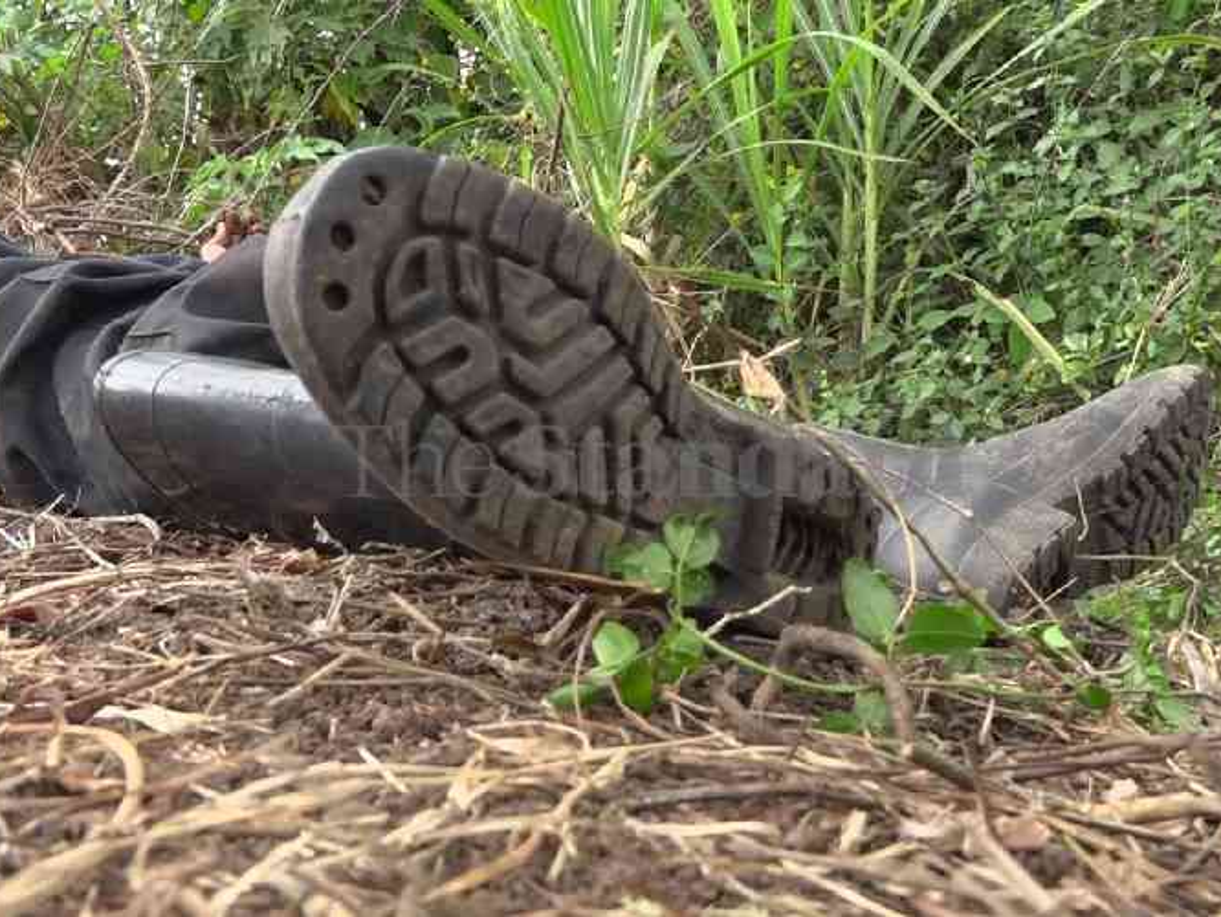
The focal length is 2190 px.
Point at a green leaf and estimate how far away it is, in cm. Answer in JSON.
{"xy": [1022, 325], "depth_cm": 142.2}
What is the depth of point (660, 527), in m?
0.851
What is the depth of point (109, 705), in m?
0.796
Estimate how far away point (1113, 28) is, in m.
1.546
